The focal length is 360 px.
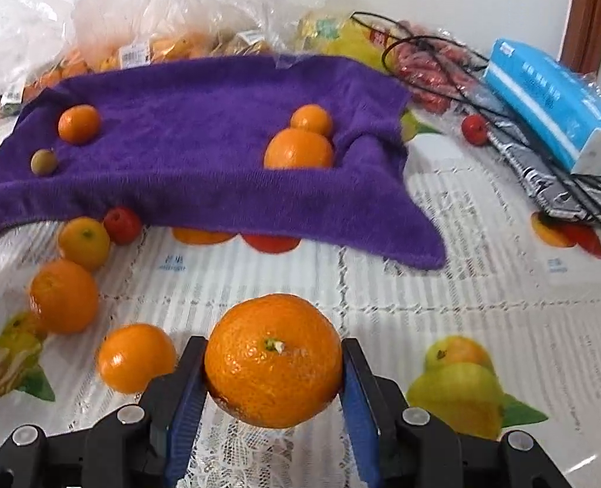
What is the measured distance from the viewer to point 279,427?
0.321ft

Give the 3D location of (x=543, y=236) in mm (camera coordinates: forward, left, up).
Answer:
(215, -173, 7)

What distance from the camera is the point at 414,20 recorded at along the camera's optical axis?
43.9 centimetres

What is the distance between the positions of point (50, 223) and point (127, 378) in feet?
0.55

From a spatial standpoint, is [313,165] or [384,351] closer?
[384,351]

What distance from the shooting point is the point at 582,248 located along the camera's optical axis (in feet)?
0.69

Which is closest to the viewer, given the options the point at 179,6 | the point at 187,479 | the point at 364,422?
the point at 364,422

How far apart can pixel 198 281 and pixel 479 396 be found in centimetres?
15.9

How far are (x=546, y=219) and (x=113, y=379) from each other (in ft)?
0.95

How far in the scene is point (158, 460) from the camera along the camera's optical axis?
0.06m

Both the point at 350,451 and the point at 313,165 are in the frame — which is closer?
the point at 350,451

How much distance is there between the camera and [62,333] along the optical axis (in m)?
0.16

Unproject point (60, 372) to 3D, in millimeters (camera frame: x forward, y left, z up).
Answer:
(149, 124, -67)

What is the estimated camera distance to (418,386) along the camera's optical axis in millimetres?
154

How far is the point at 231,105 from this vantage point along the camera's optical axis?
324 millimetres

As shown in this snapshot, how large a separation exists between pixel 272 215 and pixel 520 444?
17.2 cm

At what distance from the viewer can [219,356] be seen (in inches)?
3.83
